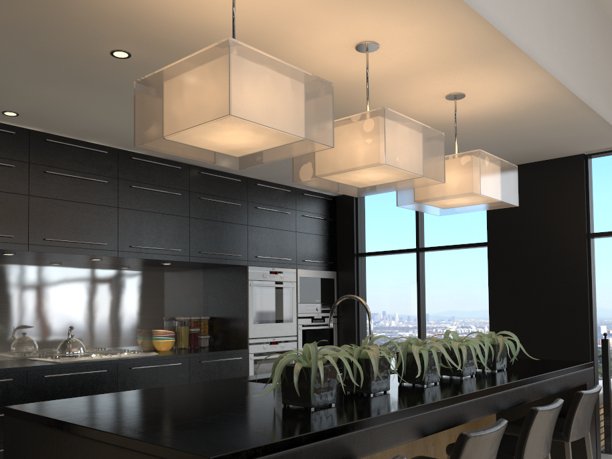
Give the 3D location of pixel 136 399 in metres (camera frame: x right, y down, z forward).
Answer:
(-0.67, 0.67, 2.27)

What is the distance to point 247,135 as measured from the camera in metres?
2.26

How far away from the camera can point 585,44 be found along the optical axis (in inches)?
159

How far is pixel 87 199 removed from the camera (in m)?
4.56

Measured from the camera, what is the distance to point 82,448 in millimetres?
1731

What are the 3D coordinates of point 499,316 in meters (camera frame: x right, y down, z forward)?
(1.83, 0.82, 5.54)

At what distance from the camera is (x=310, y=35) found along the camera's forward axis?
2.95 m

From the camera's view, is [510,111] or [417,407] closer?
[417,407]

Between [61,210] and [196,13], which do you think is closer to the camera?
[196,13]

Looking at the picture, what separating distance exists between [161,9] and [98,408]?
172 centimetres

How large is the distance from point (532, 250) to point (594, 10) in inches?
80.8

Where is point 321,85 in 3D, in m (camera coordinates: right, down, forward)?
(0.06, -0.54, 2.31)

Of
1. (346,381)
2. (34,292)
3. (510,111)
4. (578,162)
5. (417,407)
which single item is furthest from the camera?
(578,162)

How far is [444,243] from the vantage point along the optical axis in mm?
6112

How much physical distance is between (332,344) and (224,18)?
4557 mm

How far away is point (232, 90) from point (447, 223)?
4509 mm

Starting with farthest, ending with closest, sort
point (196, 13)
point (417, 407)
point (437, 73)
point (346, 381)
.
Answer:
point (437, 73), point (196, 13), point (346, 381), point (417, 407)

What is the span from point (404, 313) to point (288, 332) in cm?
127

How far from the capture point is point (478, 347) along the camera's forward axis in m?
2.90

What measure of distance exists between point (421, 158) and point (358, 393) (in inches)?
45.3

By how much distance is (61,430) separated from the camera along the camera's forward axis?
1826 mm

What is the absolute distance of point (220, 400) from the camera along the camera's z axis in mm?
2223
